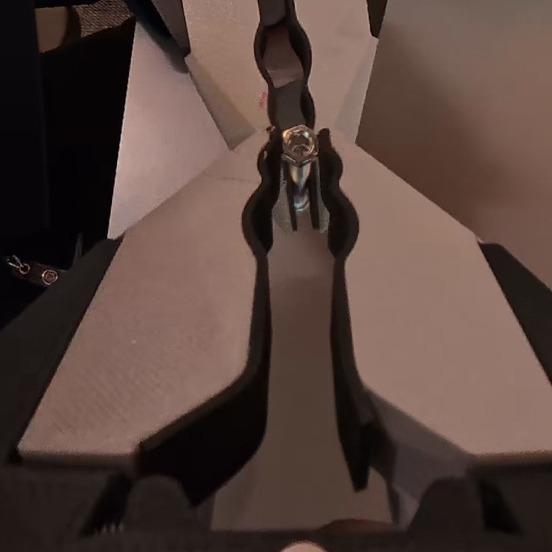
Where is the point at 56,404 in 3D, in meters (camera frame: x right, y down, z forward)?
(-0.026, 0.014, 0.074)

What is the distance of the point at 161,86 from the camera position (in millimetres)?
305

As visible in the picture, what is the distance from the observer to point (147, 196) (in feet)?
0.967

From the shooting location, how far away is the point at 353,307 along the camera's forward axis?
8.5cm

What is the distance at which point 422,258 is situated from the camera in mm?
92

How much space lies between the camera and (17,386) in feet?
0.247

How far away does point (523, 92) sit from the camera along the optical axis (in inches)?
11.57

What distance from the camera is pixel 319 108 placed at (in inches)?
6.62

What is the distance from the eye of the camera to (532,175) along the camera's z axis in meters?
0.286

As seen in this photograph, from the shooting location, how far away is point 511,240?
281mm
